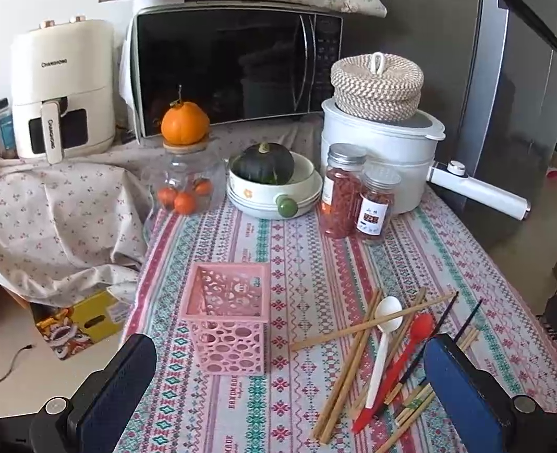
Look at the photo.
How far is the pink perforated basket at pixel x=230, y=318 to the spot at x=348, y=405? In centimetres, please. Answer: 15.4 centimetres
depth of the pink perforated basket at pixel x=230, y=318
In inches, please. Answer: 10.2 inches
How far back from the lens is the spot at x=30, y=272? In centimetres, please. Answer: 52.0 centimetres
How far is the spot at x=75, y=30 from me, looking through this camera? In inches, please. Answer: 16.7 inches
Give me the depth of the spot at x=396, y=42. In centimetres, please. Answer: 70.3 centimetres
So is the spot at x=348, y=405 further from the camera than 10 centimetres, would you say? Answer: yep
